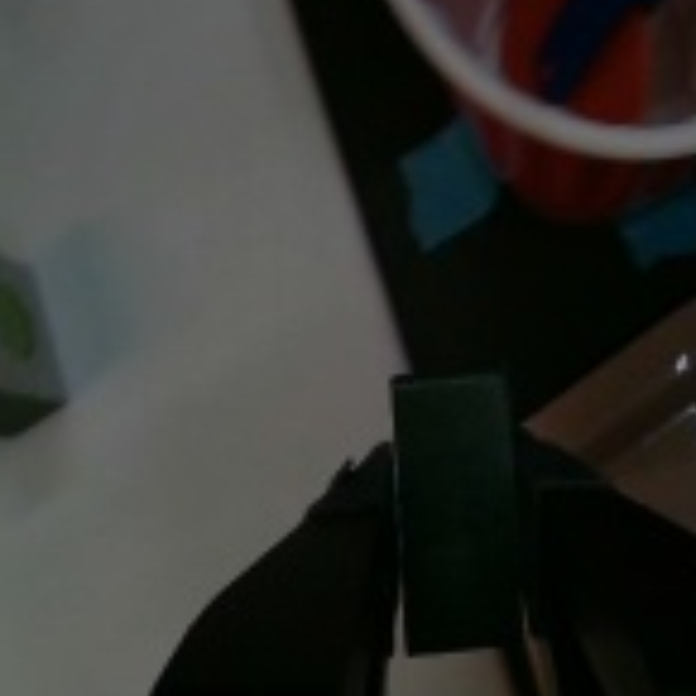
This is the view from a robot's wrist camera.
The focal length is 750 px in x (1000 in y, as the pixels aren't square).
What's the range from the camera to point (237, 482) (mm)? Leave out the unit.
223
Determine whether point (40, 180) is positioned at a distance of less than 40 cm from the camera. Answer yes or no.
Yes.
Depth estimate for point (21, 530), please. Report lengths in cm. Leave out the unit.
23.7
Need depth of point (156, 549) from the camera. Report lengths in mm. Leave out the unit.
227
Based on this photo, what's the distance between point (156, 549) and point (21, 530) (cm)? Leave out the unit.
4.4
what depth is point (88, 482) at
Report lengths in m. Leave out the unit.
0.234
